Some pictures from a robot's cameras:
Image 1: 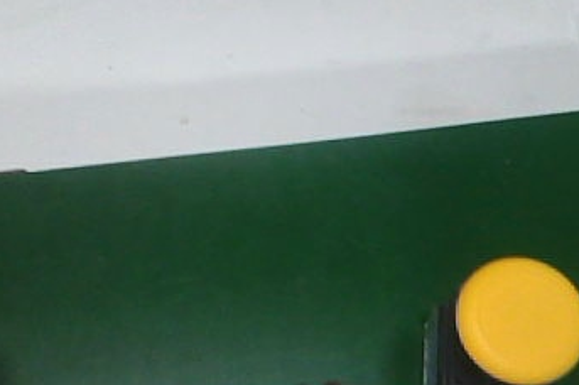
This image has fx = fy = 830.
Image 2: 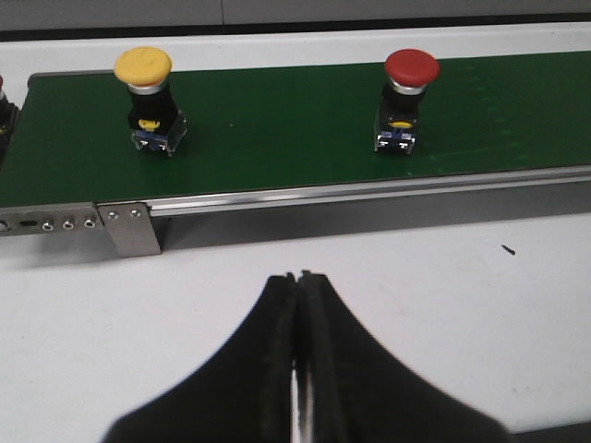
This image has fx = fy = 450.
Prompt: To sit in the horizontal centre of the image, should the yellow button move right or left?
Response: right

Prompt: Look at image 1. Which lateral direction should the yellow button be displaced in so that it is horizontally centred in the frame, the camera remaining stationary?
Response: left

